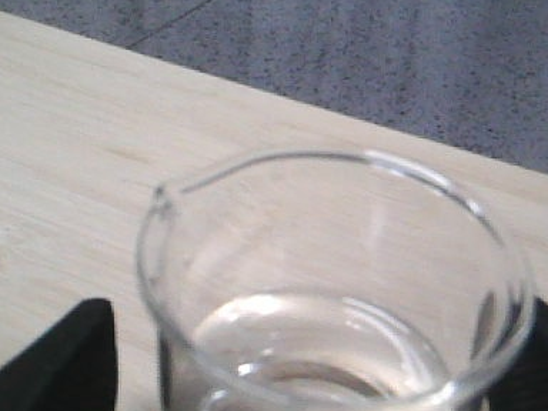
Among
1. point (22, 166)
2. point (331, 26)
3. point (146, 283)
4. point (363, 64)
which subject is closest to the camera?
point (146, 283)

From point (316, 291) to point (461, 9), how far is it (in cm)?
29.0

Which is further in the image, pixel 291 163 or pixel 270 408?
pixel 291 163

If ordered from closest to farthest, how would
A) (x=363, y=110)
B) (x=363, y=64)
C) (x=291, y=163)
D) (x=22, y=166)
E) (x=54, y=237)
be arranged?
(x=291, y=163), (x=54, y=237), (x=22, y=166), (x=363, y=110), (x=363, y=64)

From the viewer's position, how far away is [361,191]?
109 mm

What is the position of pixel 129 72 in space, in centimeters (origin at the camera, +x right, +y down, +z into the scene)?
(-5.1, -4.7, 24.8)

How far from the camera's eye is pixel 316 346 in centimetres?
12.7

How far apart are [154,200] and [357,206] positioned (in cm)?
8.6

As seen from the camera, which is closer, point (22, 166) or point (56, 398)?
point (56, 398)

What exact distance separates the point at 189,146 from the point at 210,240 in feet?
0.396

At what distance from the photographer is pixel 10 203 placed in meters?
0.185

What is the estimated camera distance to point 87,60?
25.3cm

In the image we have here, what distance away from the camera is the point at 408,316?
0.433 ft

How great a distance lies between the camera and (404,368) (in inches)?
5.01

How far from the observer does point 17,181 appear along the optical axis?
19.2cm

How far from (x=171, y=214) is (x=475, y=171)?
14.4 cm

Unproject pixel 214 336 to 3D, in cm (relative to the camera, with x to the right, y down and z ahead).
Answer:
(-1.0, 2.1, 11.8)

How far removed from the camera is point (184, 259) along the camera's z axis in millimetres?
90

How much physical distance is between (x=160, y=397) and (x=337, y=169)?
62 mm

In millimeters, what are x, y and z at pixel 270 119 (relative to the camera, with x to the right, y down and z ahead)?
(-1, -28, 228)

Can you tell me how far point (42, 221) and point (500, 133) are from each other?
171mm

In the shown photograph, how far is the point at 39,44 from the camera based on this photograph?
0.850 ft

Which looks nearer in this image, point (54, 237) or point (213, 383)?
point (213, 383)
